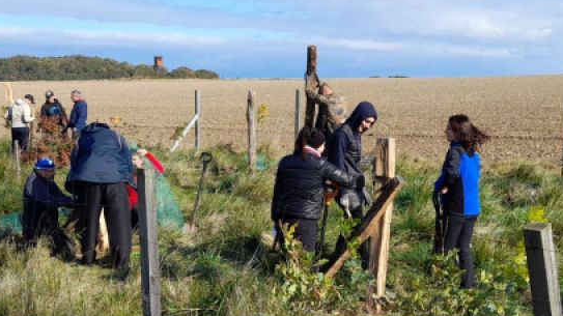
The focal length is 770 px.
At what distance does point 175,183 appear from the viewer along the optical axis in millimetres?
11353

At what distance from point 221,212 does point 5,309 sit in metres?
4.05

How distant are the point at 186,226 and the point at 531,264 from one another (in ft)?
19.0

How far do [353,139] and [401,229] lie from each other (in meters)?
1.41

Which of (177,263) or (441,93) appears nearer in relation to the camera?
(177,263)

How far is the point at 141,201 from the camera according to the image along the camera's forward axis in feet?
14.0

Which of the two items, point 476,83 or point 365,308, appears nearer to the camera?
point 365,308

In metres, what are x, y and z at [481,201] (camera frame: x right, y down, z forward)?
(2.33, 0.50, 8.85)

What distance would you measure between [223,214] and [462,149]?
3.38 meters

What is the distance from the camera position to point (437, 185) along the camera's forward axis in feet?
20.2

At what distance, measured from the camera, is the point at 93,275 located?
6.63m

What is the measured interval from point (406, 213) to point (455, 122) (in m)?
2.44

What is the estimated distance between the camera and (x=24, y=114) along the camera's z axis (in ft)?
49.8

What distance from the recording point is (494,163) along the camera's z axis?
43.8ft

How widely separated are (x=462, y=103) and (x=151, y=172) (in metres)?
37.8

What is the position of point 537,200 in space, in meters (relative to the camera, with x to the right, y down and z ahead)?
(3.09, 0.51, 9.12)

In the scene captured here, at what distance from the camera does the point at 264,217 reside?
8297 mm

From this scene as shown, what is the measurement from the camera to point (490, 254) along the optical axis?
6.94 metres

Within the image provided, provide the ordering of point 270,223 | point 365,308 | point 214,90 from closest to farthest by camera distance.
point 365,308, point 270,223, point 214,90

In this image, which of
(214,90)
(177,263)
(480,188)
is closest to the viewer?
(177,263)

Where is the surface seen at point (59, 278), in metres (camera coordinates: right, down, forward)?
(-1.62, 0.89, 5.83)

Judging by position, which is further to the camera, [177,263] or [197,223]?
[197,223]

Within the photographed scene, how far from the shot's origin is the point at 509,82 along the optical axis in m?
64.5
